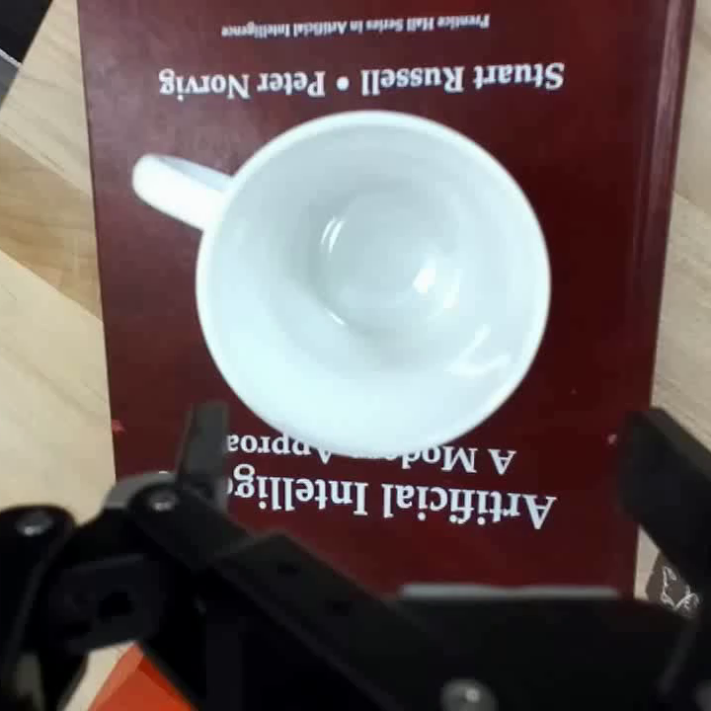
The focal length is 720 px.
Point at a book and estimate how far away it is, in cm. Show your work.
Location: (546, 75)
Edges: (102, 297), (659, 297)
Size in pixels = 659 − 102 = 557 px
True size ≈ 19.3 cm
Distance from the camera = focal length × true size / size in pixels = 720 × 19.3 / 557 = 24.9 cm
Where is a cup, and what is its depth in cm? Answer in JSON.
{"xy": [375, 255], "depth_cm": 24.6}
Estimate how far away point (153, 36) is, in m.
0.246
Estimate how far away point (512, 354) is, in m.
0.164
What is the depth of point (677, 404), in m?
0.278
